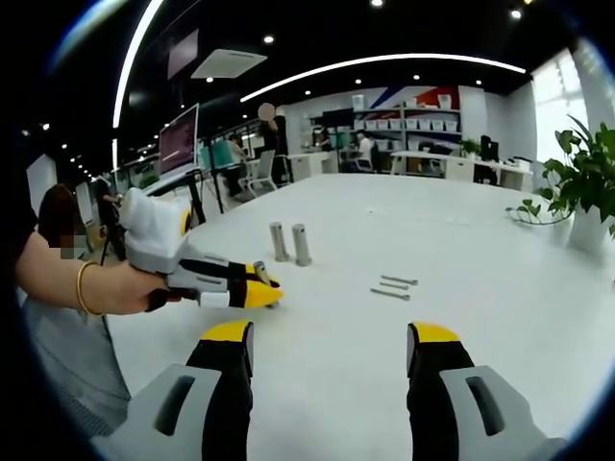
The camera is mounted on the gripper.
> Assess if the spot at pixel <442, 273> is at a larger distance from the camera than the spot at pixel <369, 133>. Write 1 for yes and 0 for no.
0
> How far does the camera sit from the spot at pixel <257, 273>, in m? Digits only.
0.22
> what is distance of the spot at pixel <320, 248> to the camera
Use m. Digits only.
0.36
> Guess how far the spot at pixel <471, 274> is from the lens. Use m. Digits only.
0.24
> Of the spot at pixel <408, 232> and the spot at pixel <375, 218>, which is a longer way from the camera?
spot at pixel <375, 218>
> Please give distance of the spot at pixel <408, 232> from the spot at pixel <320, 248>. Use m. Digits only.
0.18
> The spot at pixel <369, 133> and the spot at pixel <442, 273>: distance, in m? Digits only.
5.58
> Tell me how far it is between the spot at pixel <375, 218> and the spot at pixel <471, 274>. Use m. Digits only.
0.27
